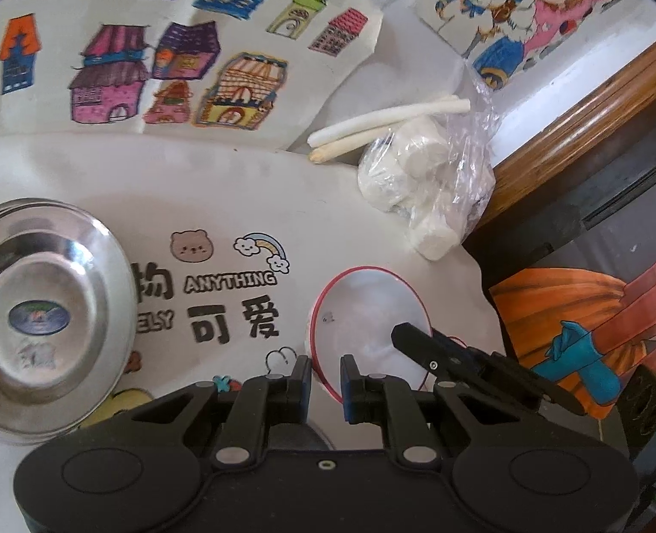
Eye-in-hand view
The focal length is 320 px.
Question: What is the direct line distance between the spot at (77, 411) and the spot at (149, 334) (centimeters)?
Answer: 8.4

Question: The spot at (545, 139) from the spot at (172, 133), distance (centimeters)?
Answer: 56.5

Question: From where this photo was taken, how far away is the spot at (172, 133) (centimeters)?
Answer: 29.3

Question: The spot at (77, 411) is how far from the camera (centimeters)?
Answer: 12.5

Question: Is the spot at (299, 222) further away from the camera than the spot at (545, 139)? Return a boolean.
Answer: False

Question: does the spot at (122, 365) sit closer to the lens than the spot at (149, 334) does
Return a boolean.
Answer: True

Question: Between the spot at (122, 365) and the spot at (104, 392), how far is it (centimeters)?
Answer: 2.0

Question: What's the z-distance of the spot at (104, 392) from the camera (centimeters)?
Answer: 13.8

